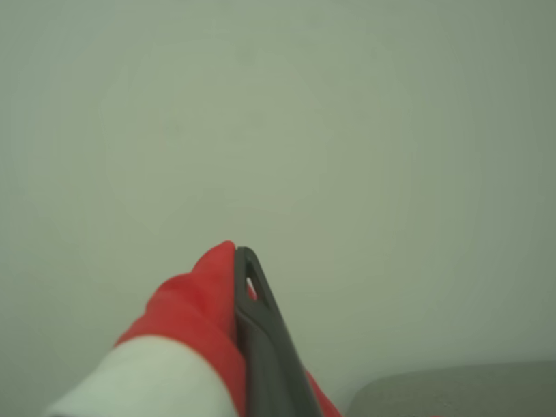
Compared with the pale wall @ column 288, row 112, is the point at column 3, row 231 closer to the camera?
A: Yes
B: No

B

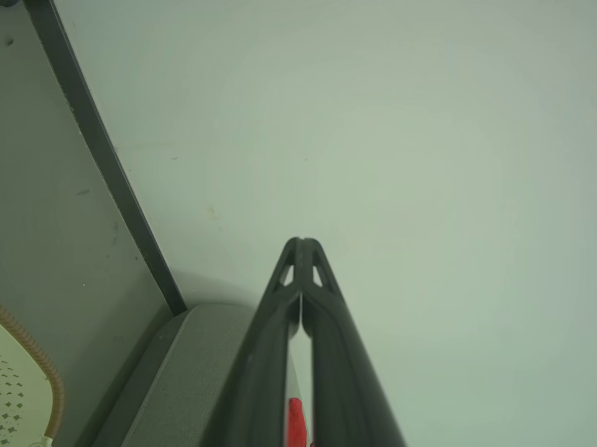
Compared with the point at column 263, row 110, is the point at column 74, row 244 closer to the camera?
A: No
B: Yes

A

